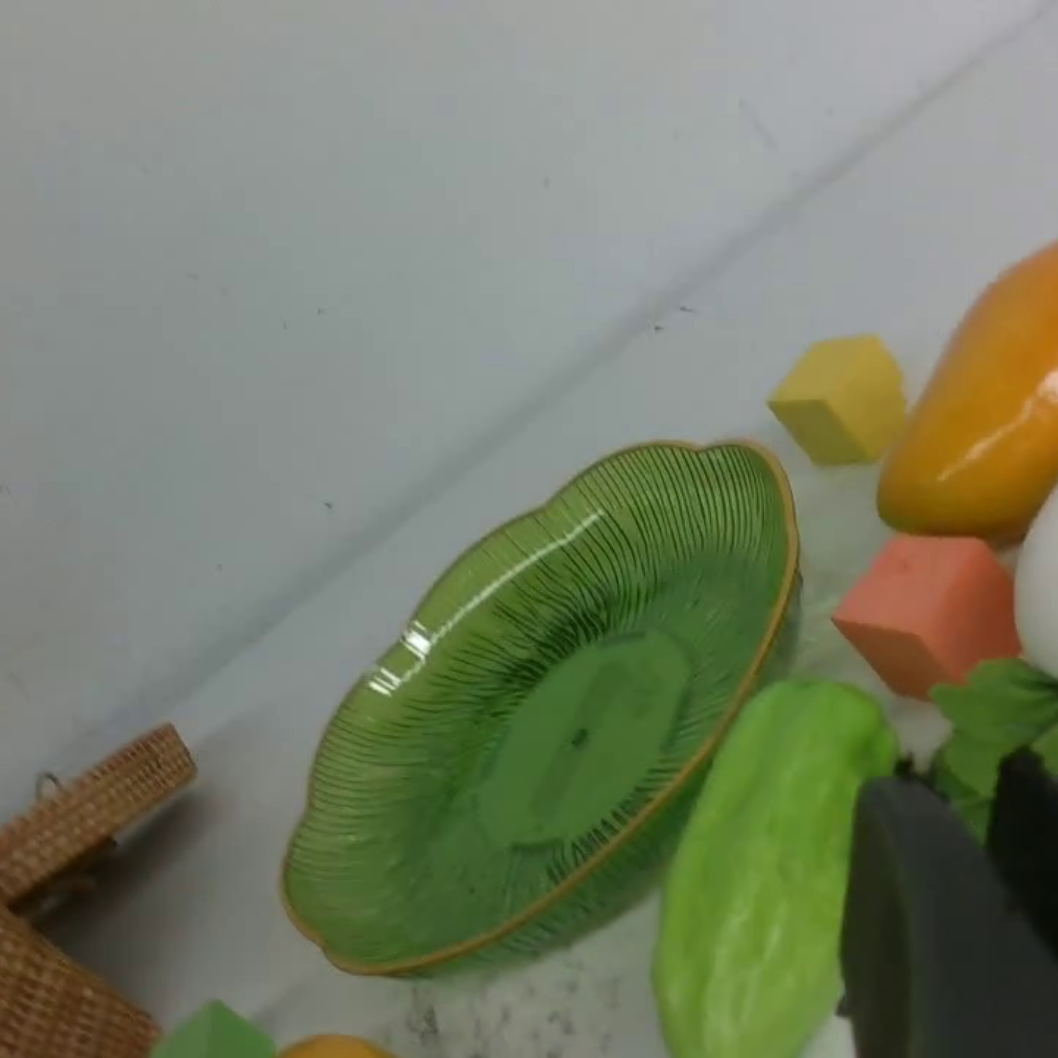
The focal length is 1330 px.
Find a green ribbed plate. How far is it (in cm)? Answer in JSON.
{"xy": [523, 732], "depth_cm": 55.6}
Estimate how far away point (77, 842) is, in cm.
65.4
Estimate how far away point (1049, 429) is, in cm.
39.6
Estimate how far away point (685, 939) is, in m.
0.343
